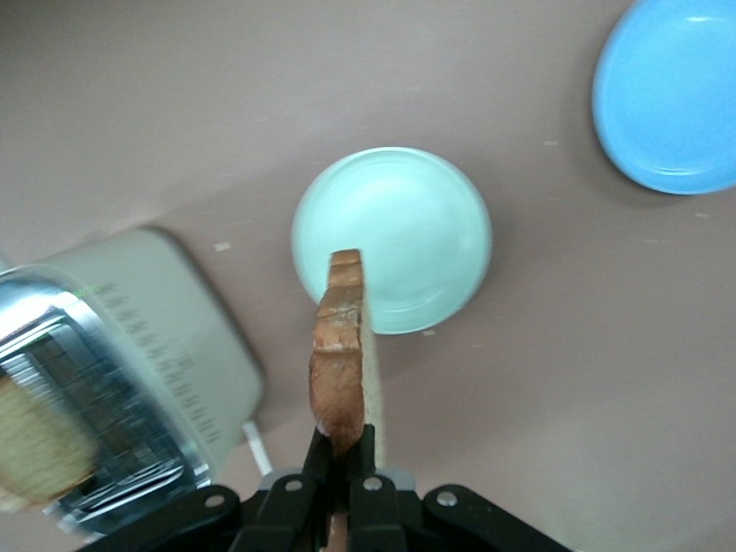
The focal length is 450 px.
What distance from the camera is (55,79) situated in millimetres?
450

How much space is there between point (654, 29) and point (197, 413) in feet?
1.760

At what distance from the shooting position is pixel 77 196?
0.486 m

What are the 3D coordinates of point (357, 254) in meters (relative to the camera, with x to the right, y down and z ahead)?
(-0.006, -0.010, 0.170)

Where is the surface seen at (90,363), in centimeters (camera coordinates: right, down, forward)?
(-21.8, 6.4, 34.2)

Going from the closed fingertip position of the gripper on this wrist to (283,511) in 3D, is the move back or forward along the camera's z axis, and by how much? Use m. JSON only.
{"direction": "back", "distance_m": 0.060}

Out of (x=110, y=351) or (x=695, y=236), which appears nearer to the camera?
(x=110, y=351)

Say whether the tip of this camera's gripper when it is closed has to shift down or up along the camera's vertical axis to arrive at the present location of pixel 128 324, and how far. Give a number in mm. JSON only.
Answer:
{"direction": "up", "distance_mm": 27}

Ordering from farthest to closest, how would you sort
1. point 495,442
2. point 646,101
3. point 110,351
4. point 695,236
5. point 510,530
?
point 495,442
point 695,236
point 646,101
point 110,351
point 510,530

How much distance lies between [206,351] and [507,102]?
385 mm

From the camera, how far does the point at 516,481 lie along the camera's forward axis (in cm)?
57.6

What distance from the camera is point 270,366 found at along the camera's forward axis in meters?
0.541

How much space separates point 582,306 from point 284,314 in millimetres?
339

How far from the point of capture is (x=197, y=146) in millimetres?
465

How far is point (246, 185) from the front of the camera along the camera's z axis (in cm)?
47.5

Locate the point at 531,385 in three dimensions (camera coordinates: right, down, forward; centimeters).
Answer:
(19.2, 12.6, 53.1)

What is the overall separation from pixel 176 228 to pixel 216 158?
92mm

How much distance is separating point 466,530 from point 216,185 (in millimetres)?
451

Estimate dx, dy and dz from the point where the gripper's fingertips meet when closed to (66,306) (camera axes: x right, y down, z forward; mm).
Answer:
(-218, -43, 166)

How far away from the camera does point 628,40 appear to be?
402 millimetres

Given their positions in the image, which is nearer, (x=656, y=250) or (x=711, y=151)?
(x=711, y=151)

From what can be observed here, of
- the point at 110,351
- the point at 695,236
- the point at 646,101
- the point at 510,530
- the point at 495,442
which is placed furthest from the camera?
the point at 495,442

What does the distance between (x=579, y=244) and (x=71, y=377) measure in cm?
49.8

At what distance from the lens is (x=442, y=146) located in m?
0.452

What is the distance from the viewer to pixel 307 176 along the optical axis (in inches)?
18.45

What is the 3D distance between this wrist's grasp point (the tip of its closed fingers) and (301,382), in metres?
0.394

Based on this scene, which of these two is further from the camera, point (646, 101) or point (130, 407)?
point (646, 101)
